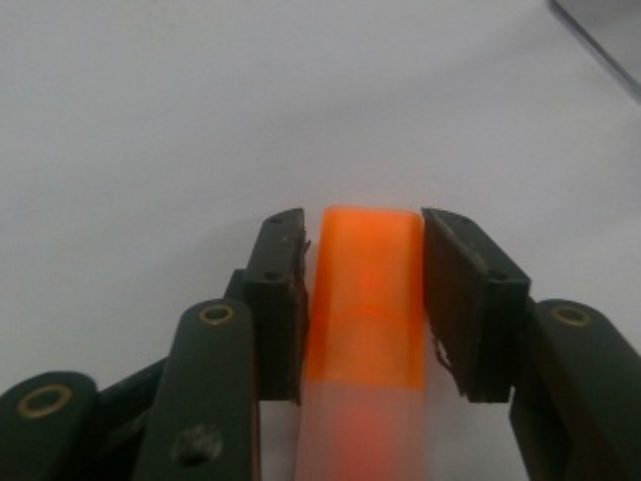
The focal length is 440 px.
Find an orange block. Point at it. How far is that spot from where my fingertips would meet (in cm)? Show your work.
Where the fingertips would meet: at (359, 248), depth ≈ 11.2 cm
Orange block: at (371, 291), depth ≈ 8.5 cm
Forward = object depth - fingertip depth = 8.5 - 11.2 = -2.7 cm
Right of the fingertips ≈ 0.0 cm
Down from the fingertips ≈ 0.8 cm
Straight-line distance = √(forward² + right² + down²) = √((-2.7)² + 0.0² + 0.8²) = 2.8 cm
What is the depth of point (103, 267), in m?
0.114
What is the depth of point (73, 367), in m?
0.104
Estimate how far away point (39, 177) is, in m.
0.126
